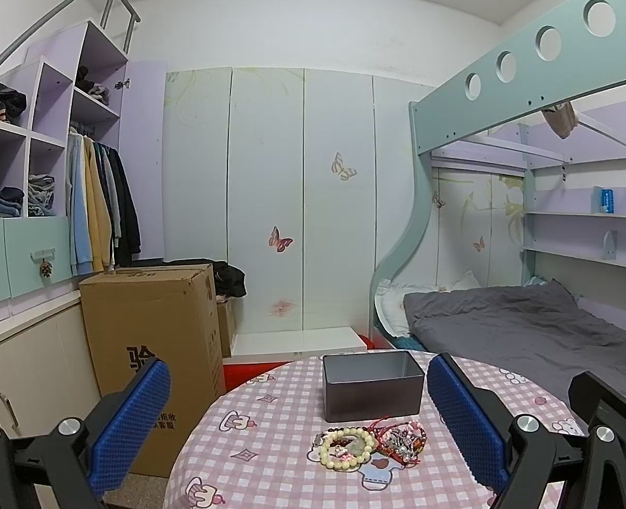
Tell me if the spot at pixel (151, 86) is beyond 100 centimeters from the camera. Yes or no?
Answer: Yes
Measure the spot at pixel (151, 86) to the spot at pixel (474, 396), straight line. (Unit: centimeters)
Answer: 186.5 centimeters
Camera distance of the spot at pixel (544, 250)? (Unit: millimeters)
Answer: 1652 millimeters
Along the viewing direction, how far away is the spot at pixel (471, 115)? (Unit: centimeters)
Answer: 112.1 centimeters
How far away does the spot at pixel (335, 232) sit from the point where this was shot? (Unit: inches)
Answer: 66.7 inches
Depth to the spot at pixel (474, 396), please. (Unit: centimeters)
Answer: 7.9 centimeters
